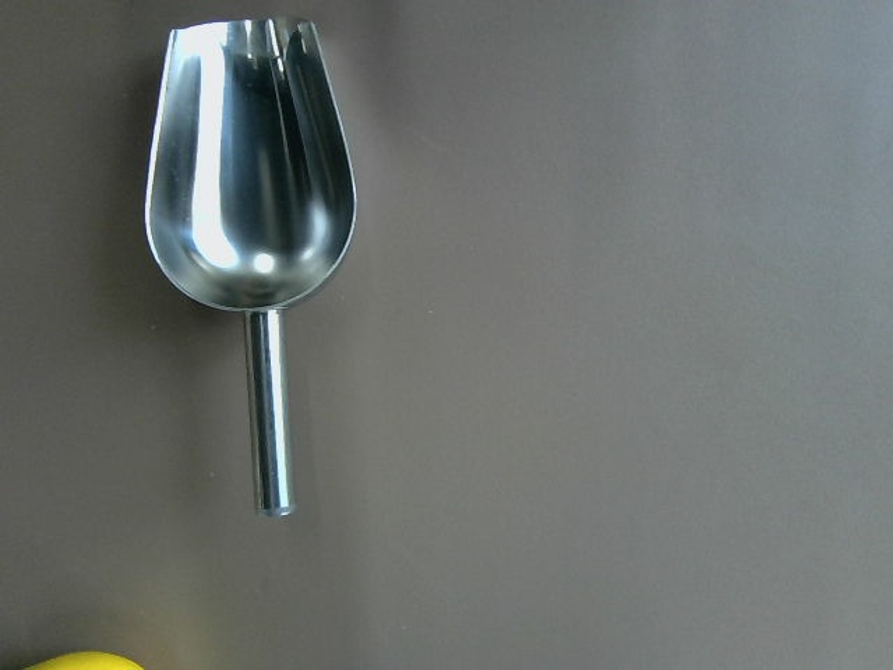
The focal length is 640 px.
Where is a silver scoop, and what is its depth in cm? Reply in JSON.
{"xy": [249, 196], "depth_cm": 31.3}
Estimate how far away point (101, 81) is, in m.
0.324
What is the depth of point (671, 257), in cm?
33.4
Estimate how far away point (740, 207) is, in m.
0.330
